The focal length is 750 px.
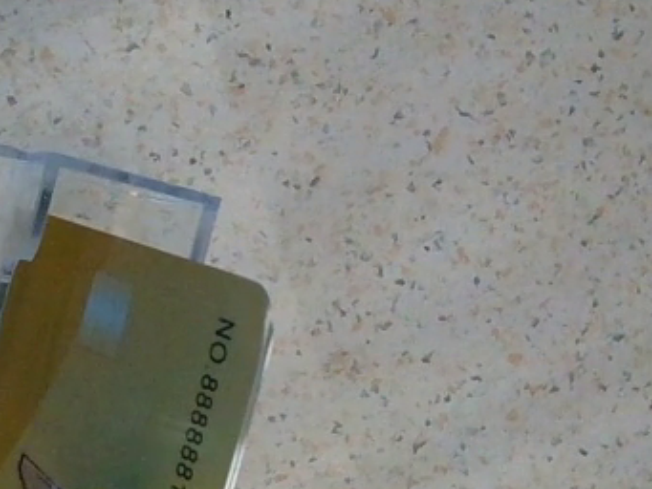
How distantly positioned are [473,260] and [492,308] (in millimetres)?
16

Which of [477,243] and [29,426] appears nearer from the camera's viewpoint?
[29,426]

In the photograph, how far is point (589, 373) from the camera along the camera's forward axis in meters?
0.24

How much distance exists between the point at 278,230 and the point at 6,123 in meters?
0.08

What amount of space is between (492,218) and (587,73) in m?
0.05

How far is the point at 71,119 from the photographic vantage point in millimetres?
184

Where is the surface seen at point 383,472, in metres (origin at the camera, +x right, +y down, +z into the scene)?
(0.016, 0.066, 0.220)

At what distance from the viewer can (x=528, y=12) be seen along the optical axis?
0.23 meters

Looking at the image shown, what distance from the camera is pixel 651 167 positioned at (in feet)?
0.81

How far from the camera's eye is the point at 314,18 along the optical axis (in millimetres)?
205

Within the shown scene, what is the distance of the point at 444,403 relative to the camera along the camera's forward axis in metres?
0.23

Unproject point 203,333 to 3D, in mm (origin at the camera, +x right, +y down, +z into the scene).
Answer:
(-15, 11, 91)

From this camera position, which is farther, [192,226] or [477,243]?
[477,243]

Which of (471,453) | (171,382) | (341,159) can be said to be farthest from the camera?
(471,453)

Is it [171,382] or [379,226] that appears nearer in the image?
[171,382]

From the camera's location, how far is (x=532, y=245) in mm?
233

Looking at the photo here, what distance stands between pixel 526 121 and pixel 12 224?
14.8 cm

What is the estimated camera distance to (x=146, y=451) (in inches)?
3.63

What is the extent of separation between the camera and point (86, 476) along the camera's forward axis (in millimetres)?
97

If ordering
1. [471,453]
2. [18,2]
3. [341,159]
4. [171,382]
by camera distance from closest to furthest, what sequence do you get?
[171,382], [18,2], [341,159], [471,453]

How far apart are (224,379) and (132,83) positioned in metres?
0.12

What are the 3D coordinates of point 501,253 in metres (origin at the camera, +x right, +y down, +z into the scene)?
(0.051, 0.003, 0.229)
